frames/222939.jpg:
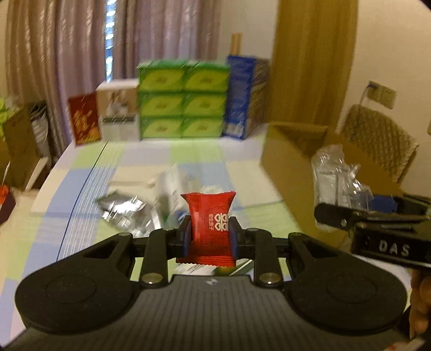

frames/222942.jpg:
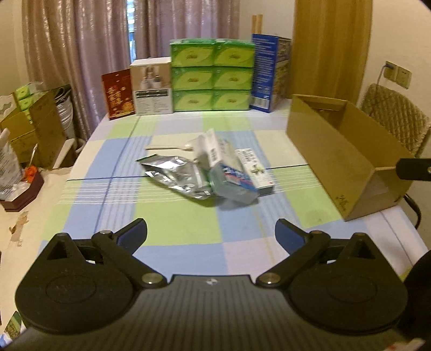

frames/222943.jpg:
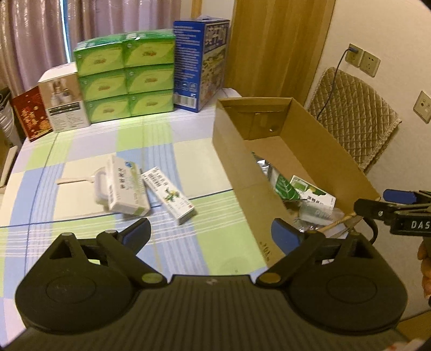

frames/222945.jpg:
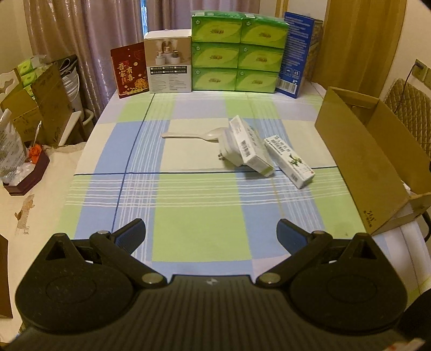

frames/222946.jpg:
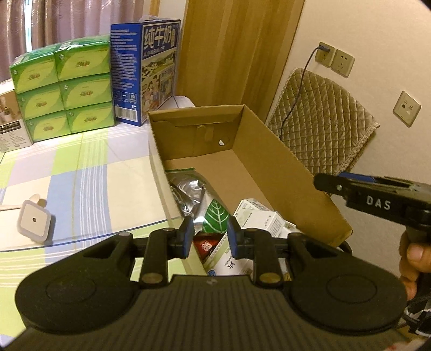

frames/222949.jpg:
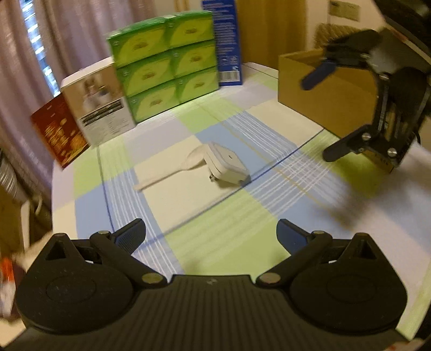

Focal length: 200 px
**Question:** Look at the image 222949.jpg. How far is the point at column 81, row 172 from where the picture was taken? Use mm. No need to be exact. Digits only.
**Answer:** 390

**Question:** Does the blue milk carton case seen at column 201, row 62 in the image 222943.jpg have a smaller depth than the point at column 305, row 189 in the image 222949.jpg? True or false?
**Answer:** false

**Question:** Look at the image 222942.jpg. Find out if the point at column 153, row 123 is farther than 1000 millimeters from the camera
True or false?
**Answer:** false

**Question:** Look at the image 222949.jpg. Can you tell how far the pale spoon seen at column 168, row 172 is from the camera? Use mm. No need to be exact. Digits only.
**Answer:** 356

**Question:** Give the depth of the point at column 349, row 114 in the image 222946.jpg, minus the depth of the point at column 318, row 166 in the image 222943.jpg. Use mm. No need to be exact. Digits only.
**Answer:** 114

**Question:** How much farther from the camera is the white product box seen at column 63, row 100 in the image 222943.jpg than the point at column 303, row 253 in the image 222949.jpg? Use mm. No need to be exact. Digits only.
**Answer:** 348

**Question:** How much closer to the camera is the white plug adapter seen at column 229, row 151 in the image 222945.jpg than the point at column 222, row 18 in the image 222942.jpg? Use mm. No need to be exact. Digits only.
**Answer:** 854

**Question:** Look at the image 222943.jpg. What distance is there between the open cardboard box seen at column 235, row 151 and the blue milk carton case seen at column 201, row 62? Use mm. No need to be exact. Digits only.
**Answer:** 285

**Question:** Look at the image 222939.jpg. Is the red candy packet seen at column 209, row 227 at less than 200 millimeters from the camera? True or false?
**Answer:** true

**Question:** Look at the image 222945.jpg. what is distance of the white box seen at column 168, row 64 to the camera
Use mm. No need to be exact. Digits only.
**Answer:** 503

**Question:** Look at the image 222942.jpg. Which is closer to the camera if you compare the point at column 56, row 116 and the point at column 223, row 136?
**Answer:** point at column 223, row 136

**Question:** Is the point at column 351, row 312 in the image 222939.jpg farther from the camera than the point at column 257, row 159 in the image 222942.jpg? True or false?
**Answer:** false

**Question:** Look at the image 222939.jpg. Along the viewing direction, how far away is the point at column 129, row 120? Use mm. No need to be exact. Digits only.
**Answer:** 562

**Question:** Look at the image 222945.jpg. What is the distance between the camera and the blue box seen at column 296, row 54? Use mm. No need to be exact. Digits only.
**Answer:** 488

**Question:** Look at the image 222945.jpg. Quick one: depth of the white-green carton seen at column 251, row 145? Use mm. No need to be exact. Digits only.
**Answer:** 342

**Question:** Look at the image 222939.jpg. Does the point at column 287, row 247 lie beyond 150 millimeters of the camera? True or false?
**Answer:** false

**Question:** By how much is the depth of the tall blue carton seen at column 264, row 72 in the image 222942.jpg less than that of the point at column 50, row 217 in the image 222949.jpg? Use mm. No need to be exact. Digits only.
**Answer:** 501

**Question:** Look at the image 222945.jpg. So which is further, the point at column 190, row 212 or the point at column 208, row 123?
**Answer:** point at column 208, row 123

